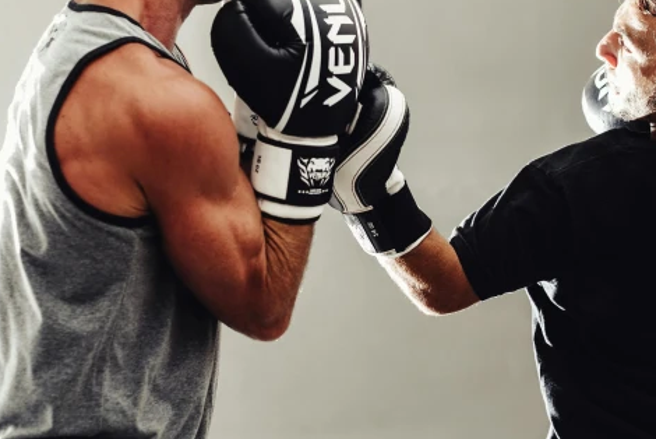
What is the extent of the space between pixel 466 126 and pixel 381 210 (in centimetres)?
234

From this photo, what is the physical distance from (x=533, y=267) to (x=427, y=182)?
2.28 m

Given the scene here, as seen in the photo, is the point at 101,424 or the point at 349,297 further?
the point at 349,297

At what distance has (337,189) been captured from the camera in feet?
5.98

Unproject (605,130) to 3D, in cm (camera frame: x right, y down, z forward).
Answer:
(44, -14, 199)

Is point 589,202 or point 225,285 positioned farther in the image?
point 589,202

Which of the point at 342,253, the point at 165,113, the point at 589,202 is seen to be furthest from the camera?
the point at 342,253

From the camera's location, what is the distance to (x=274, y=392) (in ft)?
13.1

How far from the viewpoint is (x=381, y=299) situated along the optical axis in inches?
162

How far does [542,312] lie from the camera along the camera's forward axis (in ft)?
6.36

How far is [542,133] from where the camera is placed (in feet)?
14.0

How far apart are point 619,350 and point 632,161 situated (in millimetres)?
281

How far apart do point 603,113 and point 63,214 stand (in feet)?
3.21

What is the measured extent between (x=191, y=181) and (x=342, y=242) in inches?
103

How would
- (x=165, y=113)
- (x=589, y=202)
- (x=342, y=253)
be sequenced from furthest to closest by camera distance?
(x=342, y=253)
(x=589, y=202)
(x=165, y=113)

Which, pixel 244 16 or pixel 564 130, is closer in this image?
pixel 244 16

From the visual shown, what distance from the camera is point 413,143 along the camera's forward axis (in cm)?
409

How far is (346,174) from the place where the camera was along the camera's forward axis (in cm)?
178

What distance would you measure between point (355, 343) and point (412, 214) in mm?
2258

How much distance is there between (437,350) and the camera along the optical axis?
4.23 meters

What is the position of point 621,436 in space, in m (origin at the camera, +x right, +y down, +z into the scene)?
(0.44, 0.33, 1.86)

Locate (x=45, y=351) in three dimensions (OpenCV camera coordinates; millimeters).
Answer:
(-323, 151, 1461)

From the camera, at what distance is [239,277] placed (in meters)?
1.48
